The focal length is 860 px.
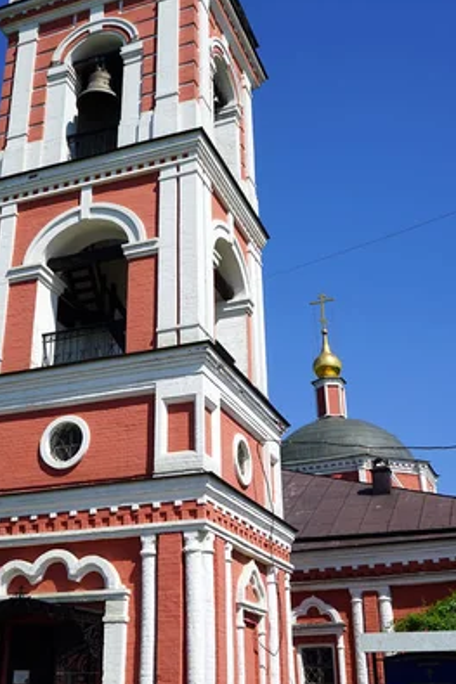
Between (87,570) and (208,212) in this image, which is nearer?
(87,570)

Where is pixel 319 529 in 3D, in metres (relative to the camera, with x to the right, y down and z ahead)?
(2.06, 4.21, 19.56)

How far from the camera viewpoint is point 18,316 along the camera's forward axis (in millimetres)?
13956

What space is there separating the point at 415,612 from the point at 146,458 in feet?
25.9

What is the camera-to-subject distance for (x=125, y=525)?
38.1 ft

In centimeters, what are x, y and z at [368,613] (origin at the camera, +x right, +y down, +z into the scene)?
(282, 548, 1761)

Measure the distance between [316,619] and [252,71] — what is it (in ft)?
38.8

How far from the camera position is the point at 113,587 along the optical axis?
37.3 ft

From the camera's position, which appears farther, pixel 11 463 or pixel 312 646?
pixel 312 646

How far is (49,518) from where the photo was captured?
12084 mm

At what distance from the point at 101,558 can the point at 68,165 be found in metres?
6.86

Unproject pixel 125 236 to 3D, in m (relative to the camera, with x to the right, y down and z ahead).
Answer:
(-1.76, -1.82, 14.63)

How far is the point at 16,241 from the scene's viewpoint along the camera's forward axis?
48.1 feet

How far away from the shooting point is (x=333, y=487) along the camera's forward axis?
2210cm

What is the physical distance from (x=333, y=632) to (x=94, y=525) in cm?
785

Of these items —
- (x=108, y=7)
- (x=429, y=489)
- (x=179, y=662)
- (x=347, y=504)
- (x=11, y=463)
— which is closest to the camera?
(x=179, y=662)

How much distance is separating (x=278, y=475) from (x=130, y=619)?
5.11 meters

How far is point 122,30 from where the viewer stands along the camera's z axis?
1593 cm

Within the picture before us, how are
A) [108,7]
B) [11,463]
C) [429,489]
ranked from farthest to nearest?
[429,489] → [108,7] → [11,463]

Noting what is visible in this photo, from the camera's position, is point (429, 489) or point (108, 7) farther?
point (429, 489)

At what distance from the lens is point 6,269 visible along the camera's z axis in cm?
1442

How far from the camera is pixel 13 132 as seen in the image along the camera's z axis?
15.8m

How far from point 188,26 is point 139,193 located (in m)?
3.56
